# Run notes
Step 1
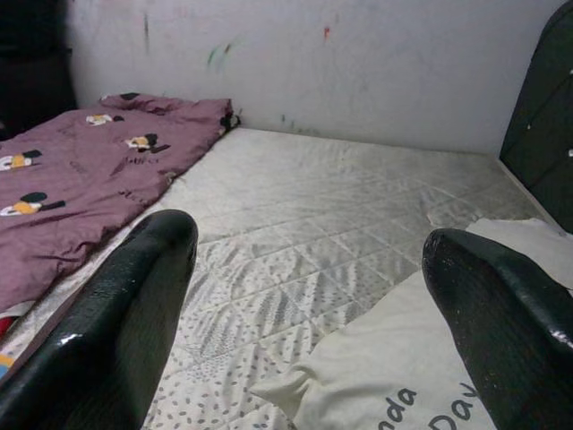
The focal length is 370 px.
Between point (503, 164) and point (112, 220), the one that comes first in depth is point (112, 220).
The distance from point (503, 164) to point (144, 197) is 47.6 in.
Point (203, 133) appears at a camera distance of 53.4 in.
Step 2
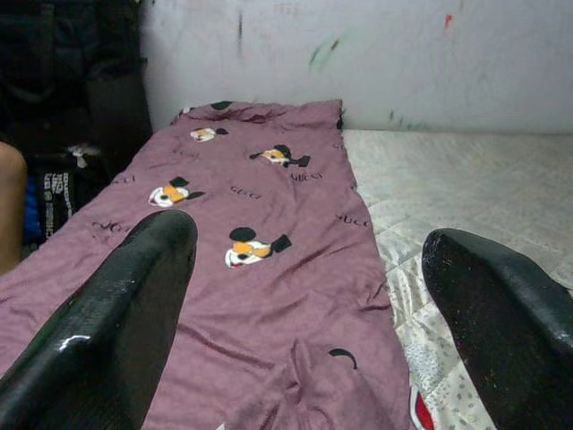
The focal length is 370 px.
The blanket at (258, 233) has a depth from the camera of 30.5 in.
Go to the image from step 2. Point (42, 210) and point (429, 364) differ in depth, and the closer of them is point (429, 364).
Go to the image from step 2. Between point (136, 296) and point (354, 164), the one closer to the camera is point (136, 296).
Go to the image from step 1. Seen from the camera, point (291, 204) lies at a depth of 38.3 in.
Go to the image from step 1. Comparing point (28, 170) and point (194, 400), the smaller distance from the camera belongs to point (194, 400).
